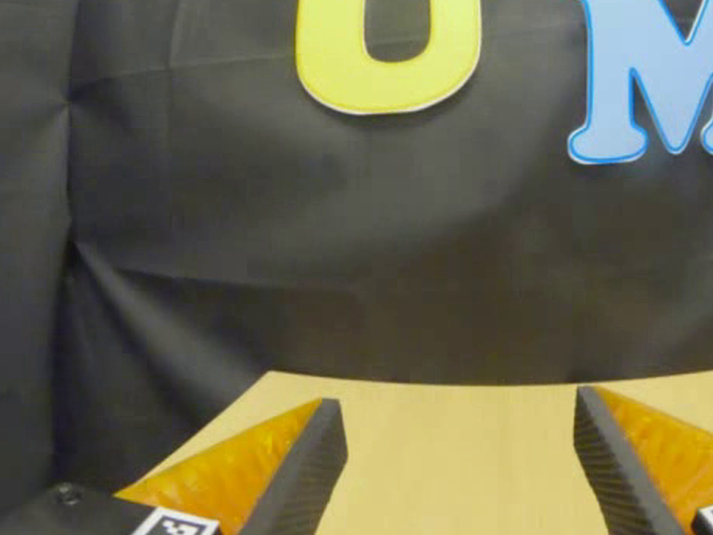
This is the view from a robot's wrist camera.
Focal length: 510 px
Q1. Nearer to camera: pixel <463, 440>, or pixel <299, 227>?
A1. Pixel <463, 440>.

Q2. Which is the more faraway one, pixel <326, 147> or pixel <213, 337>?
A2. Pixel <213, 337>.

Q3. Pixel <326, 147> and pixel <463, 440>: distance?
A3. Approx. 496 millimeters.

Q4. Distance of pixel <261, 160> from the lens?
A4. Approx. 753 millimeters.

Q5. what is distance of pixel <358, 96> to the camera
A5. Approx. 693 millimeters.

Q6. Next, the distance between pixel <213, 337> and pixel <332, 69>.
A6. Approx. 547 millimeters.

